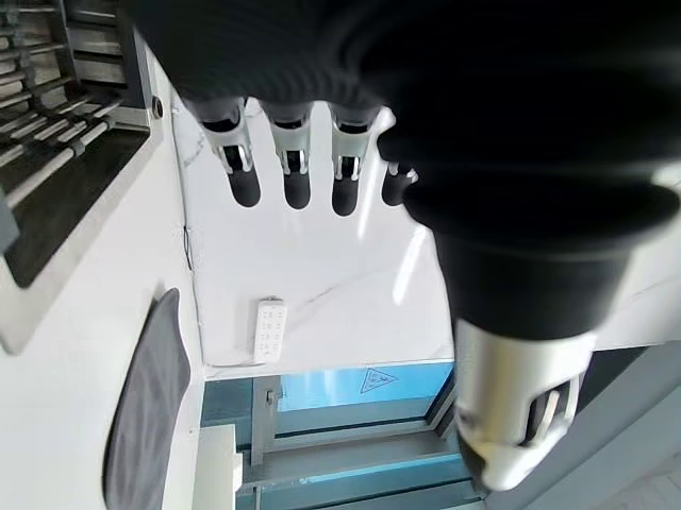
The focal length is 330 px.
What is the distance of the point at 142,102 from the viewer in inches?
15.05

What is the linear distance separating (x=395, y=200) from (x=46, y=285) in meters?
0.196

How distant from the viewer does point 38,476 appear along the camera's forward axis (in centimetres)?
17.6

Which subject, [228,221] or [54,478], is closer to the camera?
[54,478]

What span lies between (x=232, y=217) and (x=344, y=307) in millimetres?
388

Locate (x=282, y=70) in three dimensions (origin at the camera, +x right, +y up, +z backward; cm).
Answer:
(-1.2, 4.1, -6.7)

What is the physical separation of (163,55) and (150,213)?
0.402 meters

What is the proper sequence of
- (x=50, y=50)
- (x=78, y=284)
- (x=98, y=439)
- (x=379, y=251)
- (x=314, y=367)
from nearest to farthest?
(x=78, y=284), (x=98, y=439), (x=50, y=50), (x=379, y=251), (x=314, y=367)

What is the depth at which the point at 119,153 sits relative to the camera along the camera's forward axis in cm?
34.0

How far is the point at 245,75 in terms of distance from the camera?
0.070m

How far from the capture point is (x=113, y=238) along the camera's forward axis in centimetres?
29.1

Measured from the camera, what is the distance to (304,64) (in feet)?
0.209

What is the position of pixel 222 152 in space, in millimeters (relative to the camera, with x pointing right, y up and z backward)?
(-49, 49, -134)

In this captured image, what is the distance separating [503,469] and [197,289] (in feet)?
2.546

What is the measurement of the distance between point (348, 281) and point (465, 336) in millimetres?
789

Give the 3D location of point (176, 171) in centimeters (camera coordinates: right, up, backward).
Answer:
(-28.9, 17.6, -56.8)

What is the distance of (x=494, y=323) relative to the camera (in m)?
0.057

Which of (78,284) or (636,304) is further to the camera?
(636,304)

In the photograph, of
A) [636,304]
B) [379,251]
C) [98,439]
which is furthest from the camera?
[636,304]

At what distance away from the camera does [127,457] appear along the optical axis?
0.305 meters

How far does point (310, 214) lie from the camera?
70.8 centimetres

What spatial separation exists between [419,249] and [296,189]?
70.9 centimetres

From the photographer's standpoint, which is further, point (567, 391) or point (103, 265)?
point (103, 265)
